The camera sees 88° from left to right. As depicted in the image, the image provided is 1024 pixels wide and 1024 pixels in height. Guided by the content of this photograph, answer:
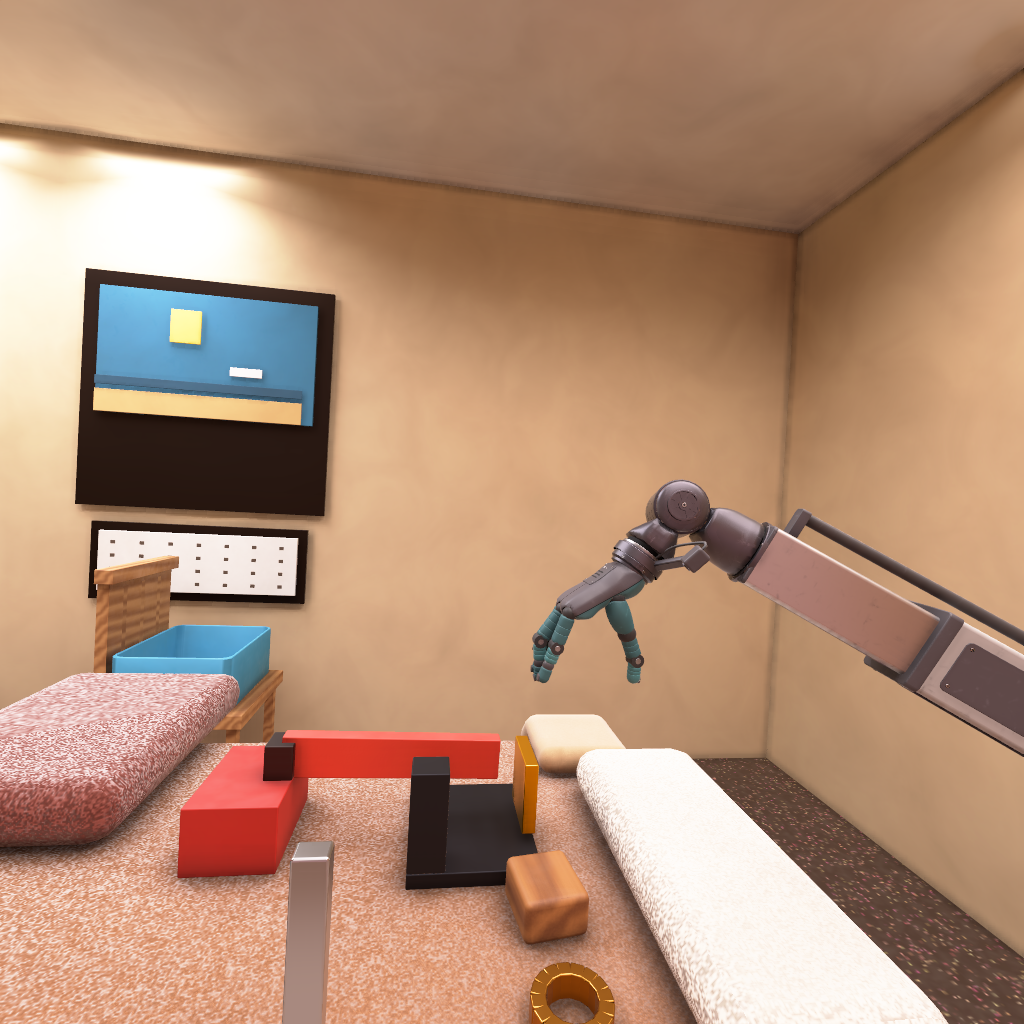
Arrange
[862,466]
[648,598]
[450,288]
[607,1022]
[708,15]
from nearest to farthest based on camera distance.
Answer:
[607,1022] < [708,15] < [862,466] < [450,288] < [648,598]

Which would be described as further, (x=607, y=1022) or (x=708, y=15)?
(x=708, y=15)

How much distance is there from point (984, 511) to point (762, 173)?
5.552ft

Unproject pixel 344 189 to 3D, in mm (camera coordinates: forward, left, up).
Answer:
(2538, 799, 1538)

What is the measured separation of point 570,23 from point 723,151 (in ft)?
2.962

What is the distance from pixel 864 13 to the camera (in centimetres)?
161.4

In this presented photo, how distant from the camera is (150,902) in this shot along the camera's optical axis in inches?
25.23

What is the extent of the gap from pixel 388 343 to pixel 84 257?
137.1cm

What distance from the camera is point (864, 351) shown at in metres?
2.378

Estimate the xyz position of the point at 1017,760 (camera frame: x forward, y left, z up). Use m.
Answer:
(1.679, -1.595, -0.784)

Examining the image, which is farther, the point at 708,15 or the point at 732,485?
the point at 732,485

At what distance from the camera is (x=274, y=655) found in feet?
8.319

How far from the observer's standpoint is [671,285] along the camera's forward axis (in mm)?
2778

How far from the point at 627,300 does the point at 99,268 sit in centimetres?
247.8

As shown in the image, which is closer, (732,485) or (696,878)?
(696,878)

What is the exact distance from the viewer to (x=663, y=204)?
8.755ft

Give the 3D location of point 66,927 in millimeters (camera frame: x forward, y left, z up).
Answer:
(598, 501, -467)

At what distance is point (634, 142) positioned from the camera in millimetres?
2232

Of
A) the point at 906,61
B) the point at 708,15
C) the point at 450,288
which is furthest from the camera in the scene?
the point at 450,288

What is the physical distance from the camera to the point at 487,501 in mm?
2664

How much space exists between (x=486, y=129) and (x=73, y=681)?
236.7cm

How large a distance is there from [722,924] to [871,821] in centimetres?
225.9

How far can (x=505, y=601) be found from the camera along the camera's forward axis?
2.688 meters
